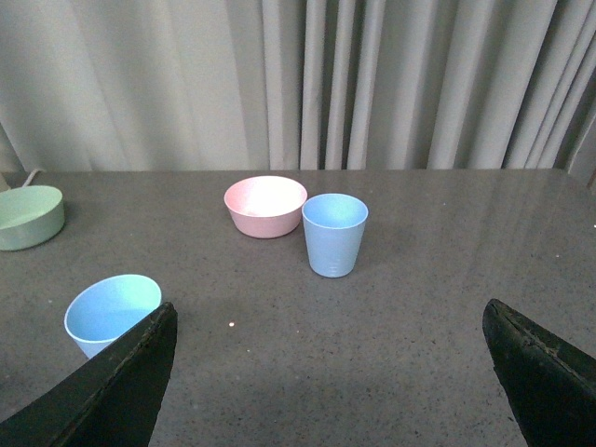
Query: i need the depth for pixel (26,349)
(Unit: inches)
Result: 14.7 inches
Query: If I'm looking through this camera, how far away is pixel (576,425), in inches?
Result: 2.8 inches
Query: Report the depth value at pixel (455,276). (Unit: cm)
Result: 46.1 centimeters
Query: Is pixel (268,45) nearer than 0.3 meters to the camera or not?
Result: no
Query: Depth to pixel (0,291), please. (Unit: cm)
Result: 44.3 centimeters
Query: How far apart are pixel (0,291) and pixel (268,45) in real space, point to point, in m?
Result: 0.509 meters
